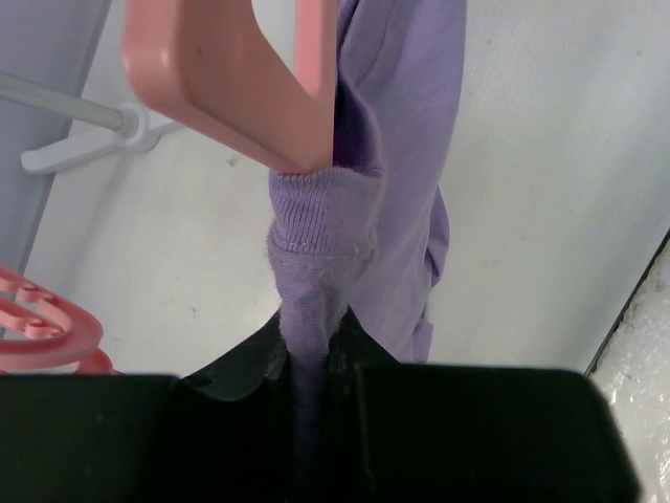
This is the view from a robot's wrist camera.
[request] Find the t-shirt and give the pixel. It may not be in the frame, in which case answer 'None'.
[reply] (325, 225)
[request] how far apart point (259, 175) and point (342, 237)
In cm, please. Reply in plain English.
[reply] Straight-line distance, point (259, 175) to point (342, 237): 40.5 centimeters.
